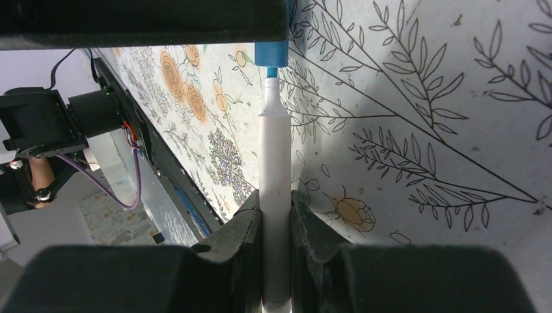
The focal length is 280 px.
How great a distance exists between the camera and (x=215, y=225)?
0.30 m

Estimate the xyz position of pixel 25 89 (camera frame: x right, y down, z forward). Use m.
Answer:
(-0.325, -0.090, 0.356)

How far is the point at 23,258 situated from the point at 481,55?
270.9 centimetres

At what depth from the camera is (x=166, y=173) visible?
385 millimetres

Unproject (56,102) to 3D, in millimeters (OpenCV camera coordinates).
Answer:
(-297, -76, 373)

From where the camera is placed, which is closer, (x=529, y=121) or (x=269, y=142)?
(x=529, y=121)

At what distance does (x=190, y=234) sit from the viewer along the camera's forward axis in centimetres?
42.3

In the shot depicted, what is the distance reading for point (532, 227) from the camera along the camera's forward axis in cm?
6.9

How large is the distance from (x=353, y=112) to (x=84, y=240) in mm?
2564

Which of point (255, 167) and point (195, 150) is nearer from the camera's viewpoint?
point (255, 167)

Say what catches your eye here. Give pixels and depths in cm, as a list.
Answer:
- blue cap [271, 55]: 10.0 cm
- white-barrelled pen [274, 143]: 10.4 cm

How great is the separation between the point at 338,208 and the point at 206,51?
11.7cm

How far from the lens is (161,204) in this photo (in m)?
0.55

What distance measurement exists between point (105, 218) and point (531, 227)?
2.62 m

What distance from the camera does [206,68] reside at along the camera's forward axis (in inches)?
6.83

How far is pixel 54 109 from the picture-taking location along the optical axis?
14.33 inches

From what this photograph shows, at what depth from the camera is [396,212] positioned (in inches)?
3.99

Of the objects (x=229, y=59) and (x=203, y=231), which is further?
(x=203, y=231)
